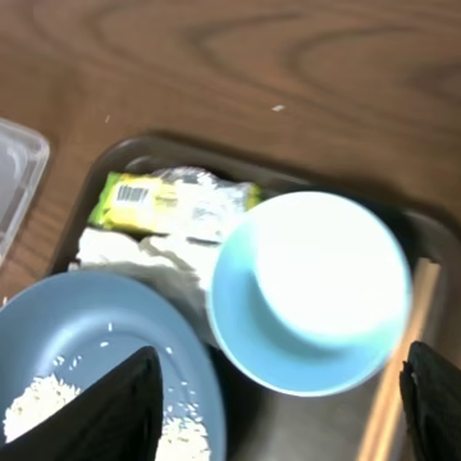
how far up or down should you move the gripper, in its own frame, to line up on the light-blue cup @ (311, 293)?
Down 9.0 centimetres

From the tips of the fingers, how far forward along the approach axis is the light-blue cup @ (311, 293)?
17.2 centimetres

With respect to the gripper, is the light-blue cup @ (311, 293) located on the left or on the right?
Right

